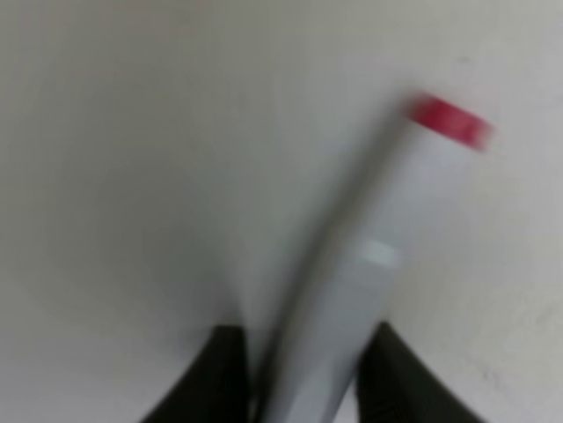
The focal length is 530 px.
Where along the depth axis is the spot at (457,102), counting from the camera, in inches? Just the number. -> 4.3
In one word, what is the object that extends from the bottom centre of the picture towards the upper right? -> Marker
If I'm looking through this camera, how far away is the marker @ (353,283), in inches? Just the number. -> 4.5
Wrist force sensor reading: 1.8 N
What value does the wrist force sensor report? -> 1.8 N
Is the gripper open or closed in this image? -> Closed around an object
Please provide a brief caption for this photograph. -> Gripper holding a marker
